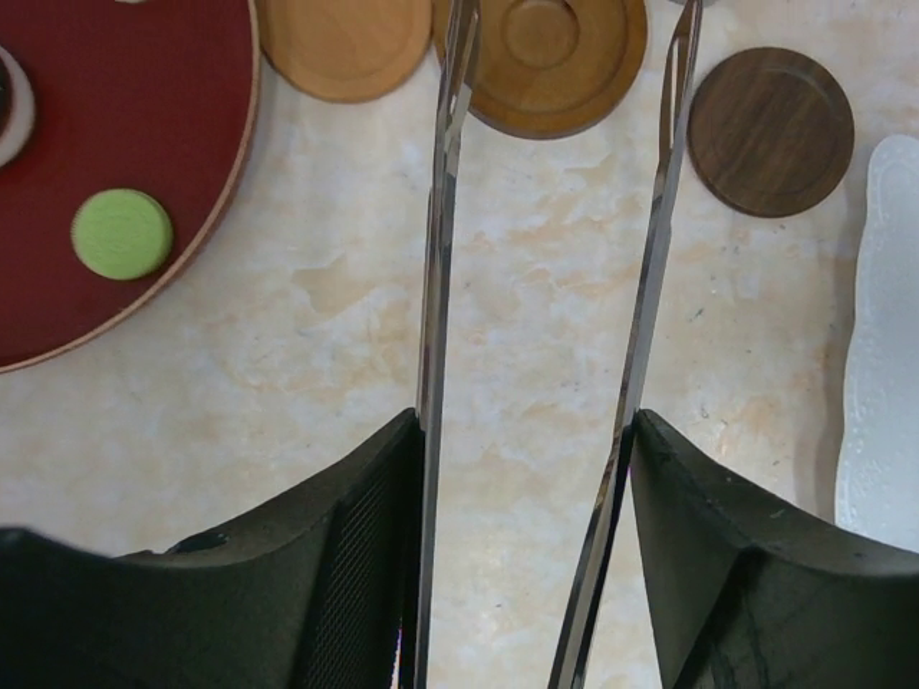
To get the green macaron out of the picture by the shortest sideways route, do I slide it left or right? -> Left
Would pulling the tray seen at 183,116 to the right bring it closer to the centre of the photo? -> Yes
